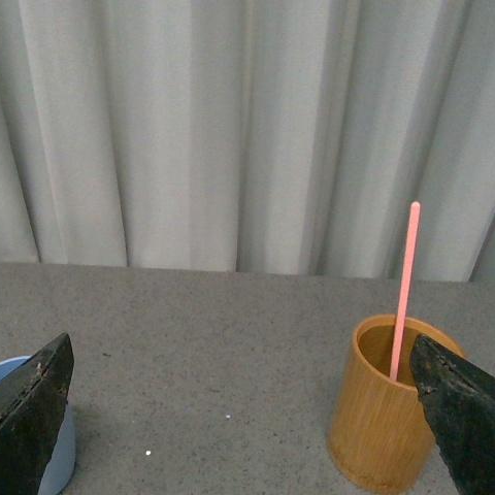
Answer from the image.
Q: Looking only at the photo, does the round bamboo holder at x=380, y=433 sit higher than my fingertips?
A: No.
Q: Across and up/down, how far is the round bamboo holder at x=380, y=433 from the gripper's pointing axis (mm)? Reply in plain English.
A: Move 128 mm to the right and 206 mm down.
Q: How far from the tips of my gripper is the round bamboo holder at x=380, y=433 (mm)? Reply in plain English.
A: Roughly 273 mm.
